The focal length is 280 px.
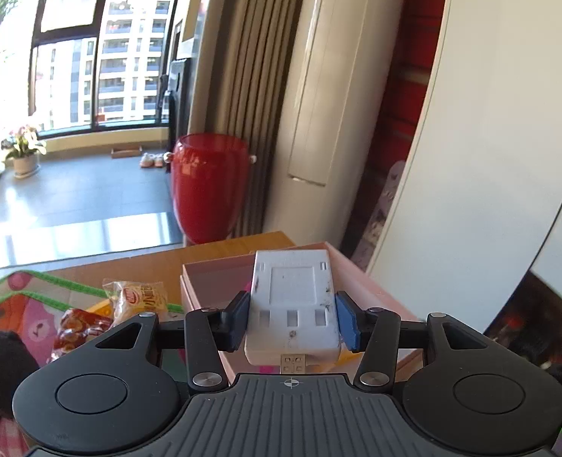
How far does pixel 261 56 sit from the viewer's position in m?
0.869

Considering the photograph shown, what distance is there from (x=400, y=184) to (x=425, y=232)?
0.519 ft

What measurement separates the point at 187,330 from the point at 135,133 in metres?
2.679

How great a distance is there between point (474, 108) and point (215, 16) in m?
0.841

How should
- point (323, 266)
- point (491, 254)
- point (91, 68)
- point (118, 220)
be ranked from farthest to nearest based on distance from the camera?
1. point (91, 68)
2. point (118, 220)
3. point (491, 254)
4. point (323, 266)

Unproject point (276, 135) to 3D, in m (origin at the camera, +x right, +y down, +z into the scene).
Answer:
(-0.019, -0.347, 1.020)

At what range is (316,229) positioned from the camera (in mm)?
1034

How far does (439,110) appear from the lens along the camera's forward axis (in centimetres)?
61.8

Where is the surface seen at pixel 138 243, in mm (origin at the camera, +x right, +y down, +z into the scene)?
(-687, 71, 1248)

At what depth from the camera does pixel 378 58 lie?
76.2 centimetres

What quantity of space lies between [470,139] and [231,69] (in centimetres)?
77.9

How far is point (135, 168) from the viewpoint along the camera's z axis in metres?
1.965

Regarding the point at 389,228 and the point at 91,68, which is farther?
the point at 91,68

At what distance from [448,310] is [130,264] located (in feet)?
2.546

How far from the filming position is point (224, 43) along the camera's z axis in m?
0.824

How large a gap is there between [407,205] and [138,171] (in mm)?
1878

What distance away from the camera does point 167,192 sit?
173.0cm

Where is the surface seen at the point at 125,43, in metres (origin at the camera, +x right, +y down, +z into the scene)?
(-1.409, -1.643, 1.861)

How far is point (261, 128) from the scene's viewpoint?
999mm

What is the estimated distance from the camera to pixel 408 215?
2.515 feet

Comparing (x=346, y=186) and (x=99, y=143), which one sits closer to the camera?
(x=346, y=186)

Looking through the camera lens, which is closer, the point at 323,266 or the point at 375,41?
the point at 323,266

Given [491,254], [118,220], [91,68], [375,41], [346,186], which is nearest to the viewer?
[491,254]
